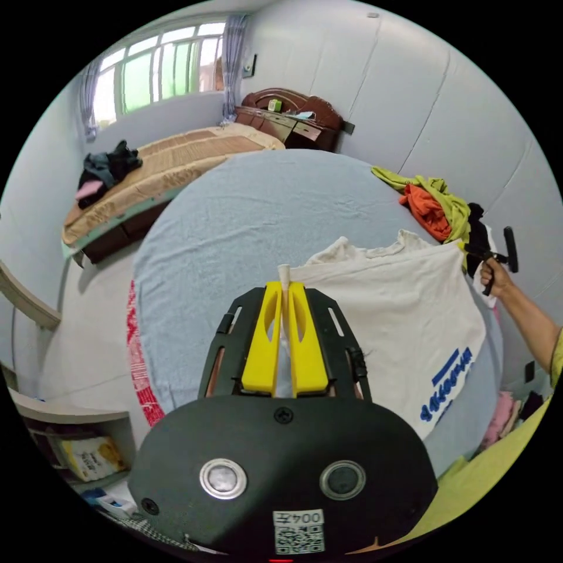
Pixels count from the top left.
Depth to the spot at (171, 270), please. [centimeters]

27.1 cm.

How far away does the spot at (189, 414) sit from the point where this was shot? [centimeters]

4.2 cm.

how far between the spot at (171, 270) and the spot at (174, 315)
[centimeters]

9.2 cm.

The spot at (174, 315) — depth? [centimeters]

23.5 cm.

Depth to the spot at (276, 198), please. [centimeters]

41.4 cm.

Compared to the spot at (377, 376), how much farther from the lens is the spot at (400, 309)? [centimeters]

6.9 cm.

